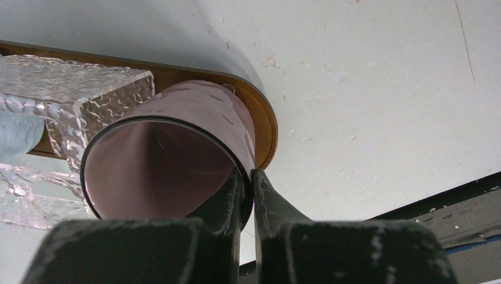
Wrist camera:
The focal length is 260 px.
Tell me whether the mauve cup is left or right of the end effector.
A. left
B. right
A. left
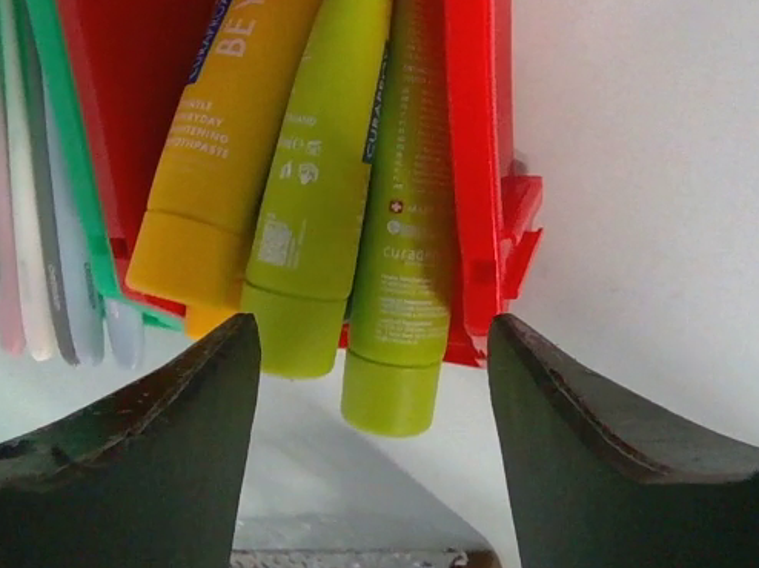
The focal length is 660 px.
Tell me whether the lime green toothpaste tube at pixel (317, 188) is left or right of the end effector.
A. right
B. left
B. left
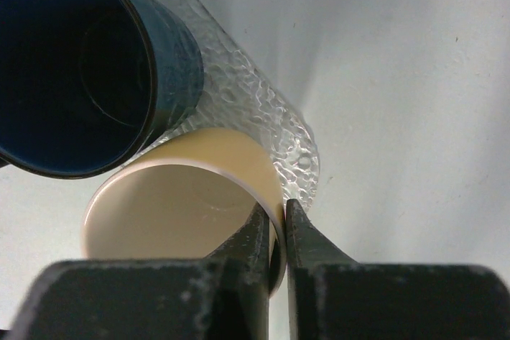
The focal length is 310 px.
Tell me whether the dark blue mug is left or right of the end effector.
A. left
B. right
A. left
